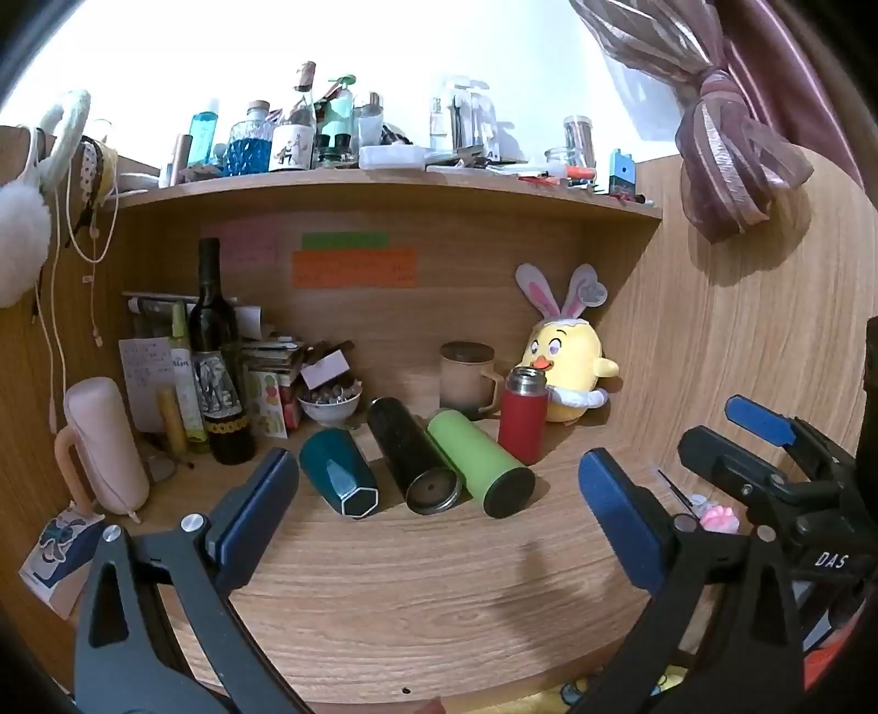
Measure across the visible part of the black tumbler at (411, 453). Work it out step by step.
Physical span: about 6.1 cm
Opposite edges: (389, 471), (431, 439)
Span in the image = sqrt((431 - 389)^2 + (471 - 439)^2) = 53 px
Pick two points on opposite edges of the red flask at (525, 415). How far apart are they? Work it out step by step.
Physical span: about 5.7 cm
Opposite edges: (501, 413), (545, 418)
Span in the image = sqrt((545 - 501)^2 + (418 - 413)^2) = 44 px
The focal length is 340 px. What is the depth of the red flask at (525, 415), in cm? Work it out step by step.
Depth = focal length * physical span / span in the image = 340 * 5.7 / 44 = 44.0 cm
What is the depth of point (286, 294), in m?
0.52
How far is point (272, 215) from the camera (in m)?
0.47
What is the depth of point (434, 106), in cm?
43.7
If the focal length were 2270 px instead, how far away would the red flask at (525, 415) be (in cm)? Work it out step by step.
Depth = focal length * physical span / span in the image = 2270 * 5.7 / 44 = 294.1 cm
